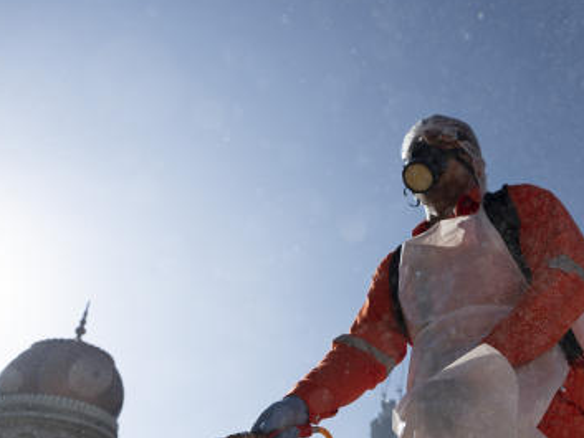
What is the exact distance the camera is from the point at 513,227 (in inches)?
73.5

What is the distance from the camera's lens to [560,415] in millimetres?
1568

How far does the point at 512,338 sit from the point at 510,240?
45cm

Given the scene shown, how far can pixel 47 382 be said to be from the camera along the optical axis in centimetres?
2436

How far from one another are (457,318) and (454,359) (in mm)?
127

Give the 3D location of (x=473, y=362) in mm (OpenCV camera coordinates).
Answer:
(407, 320, 1385)

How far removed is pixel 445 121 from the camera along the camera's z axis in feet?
7.31

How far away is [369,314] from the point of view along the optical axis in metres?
2.09

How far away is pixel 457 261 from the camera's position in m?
1.80

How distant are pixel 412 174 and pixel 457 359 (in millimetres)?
714

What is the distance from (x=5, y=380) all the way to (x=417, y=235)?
999 inches

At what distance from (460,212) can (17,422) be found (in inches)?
959

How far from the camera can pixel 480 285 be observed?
5.67ft

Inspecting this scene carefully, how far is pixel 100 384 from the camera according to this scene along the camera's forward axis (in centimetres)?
2475

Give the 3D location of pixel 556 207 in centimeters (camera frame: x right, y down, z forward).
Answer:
(78, -4, 182)

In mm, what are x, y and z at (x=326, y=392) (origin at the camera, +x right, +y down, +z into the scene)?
(118, 519, 1945)

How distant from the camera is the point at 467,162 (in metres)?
2.13

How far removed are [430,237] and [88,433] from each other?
24.1 m
